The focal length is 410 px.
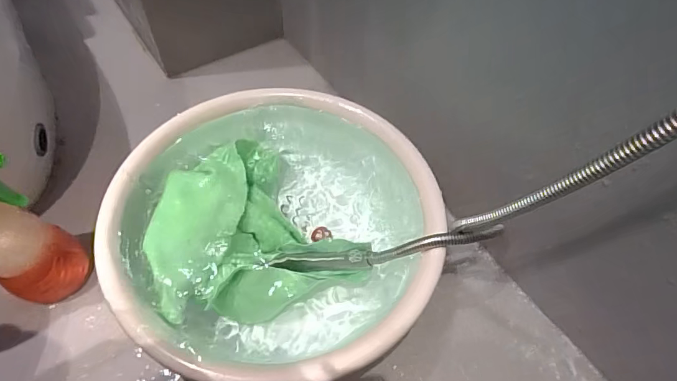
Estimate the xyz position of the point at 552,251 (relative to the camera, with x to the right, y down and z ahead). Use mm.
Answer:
(254, 73, 489)

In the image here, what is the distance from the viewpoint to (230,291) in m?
0.439

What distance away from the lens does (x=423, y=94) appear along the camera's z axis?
0.709 metres

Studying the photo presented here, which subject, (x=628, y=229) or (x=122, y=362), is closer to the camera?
(x=628, y=229)

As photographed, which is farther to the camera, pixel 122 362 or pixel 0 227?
pixel 122 362

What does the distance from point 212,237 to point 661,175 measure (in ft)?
1.401

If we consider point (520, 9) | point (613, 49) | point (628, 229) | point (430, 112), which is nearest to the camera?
point (628, 229)

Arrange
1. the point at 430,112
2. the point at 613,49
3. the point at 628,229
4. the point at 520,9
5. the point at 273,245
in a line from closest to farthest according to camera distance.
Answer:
the point at 628,229, the point at 273,245, the point at 520,9, the point at 613,49, the point at 430,112

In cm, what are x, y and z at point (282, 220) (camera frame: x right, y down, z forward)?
(-6.9, 3.7, 50.7)

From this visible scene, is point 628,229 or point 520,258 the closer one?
point 628,229

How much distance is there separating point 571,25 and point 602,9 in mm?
38

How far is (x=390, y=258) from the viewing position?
45.9 centimetres

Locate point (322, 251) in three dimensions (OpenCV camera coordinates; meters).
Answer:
(-0.019, 0.069, 0.472)

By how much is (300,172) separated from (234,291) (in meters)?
0.191

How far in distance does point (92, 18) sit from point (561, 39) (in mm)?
876

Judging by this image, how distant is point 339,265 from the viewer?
47.0 centimetres

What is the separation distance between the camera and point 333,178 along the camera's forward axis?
56.7 cm

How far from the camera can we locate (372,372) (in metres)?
0.499

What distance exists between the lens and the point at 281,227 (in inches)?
19.87

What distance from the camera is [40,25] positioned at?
0.854m

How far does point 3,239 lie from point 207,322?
22.8 centimetres

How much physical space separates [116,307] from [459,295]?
1.350 ft

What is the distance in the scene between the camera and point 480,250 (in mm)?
603
